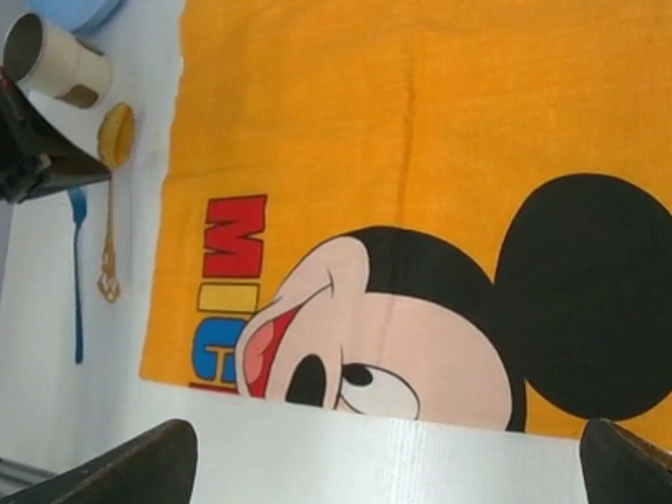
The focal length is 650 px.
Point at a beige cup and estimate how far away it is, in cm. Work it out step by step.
Pixel: (54, 57)
Edges: (41, 92), (73, 36)
Size in pixels = √((73 - 41)² + (92 - 36)²) = 64 px
Real size ≈ 6.8 cm
Distance = focal length × real size / size in pixels = 650 × 6.8 / 64 = 69.1 cm
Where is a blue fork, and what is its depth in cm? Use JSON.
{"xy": [79, 278], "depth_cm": 71.1}
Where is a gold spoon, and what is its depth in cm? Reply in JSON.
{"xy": [113, 145], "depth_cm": 69.7}
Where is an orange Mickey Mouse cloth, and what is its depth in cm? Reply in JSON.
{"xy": [503, 103], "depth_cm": 46.9}
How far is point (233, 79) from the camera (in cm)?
61.4
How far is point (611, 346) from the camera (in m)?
0.416
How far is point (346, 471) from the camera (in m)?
0.510
